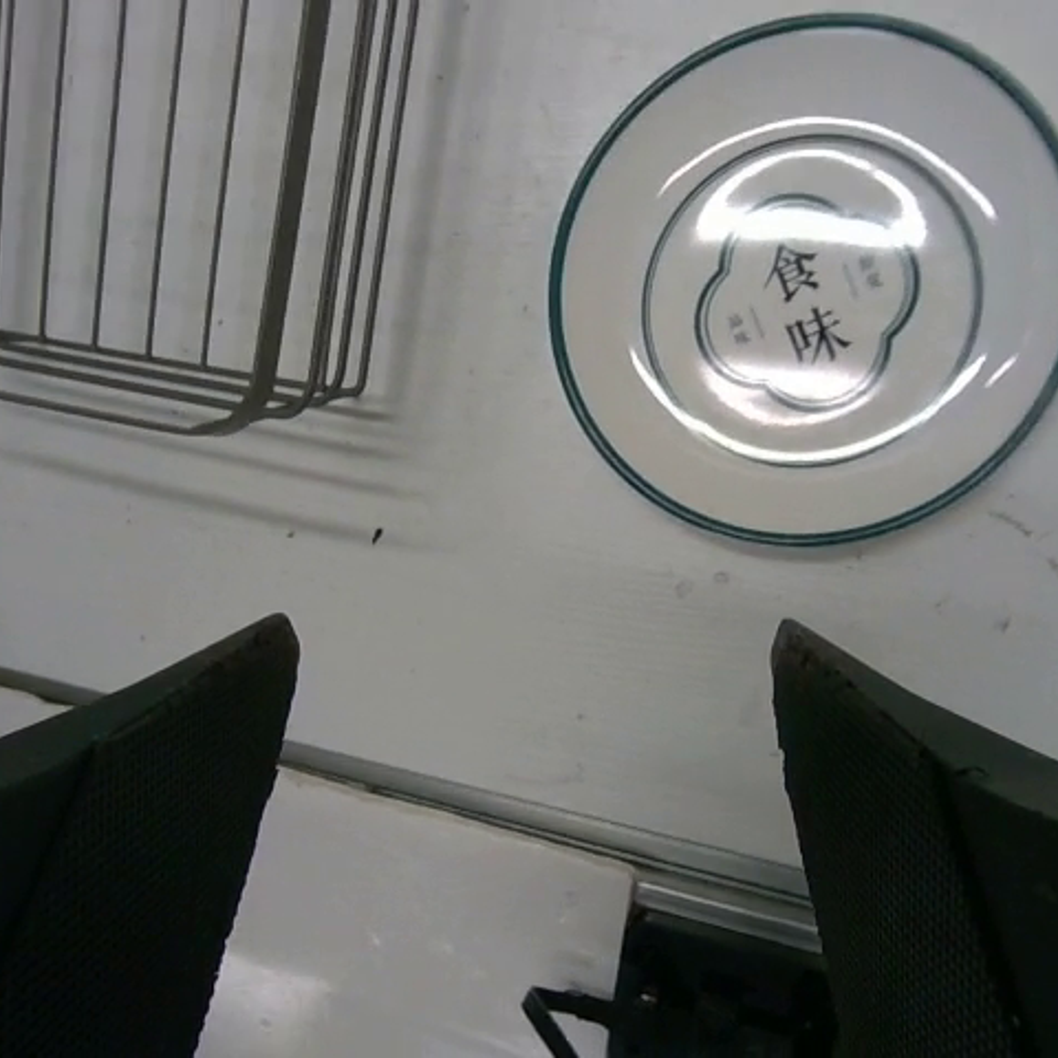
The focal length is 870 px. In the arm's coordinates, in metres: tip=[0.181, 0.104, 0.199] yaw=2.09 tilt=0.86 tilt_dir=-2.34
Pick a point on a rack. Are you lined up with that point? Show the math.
Rack: at (162, 263)
Going straight down, the gripper lands at: (702, 554)
Error right in the image ~ -0.248 m
Error up in the image ~ 0.126 m
Image right, in the arm's axes = (cos(yaw), sin(yaw)) = (cos(2.09), sin(2.09)) = (-0.496, 0.868)
Image up, in the arm's axes = (-sin(yaw), cos(yaw)) = (-0.868, -0.496)
Move = error right * image right + error up * image up = -0.248 * (-0.496, 0.868) + 0.126 * (-0.868, -0.496) = (0.014, -0.278) m
New position = tip + move = (0.181, 0.104) + (0.014, -0.278) = (0.195, -0.174) m
Distance to move = sqrt(0.014**2 + (-0.278)**2) = 0.278 m
Lined up (within 0.02 m)? 0.278 >= 0.02, so no
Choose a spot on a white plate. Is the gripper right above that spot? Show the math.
White plate: at (818, 258)
Going straight down, the gripper lands at: (702, 554)
Error right in the image ~ 0.040 m
Error up in the image ~ 0.107 m
Image right, in the arm's axes = (cos(yaw), sin(yaw)) = (cos(2.09), sin(2.09)) = (-0.496, 0.868)
Image up, in the arm's axes = (-sin(yaw), cos(yaw)) = (-0.868, -0.496)
Move = error right * image right + error up * image up = 0.040 * (-0.496, 0.868) + 0.107 * (-0.868, -0.496) = (-0.113, -0.018) m
New position = tip + move = (0.181, 0.104) + (-0.113, -0.018) = (0.068, 0.086) m
Distance to move = sqrt((-0.113)**2 + (-0.018)**2) = 0.114 m
Lined up (within 0.02 m)? 0.114 >= 0.02, so no
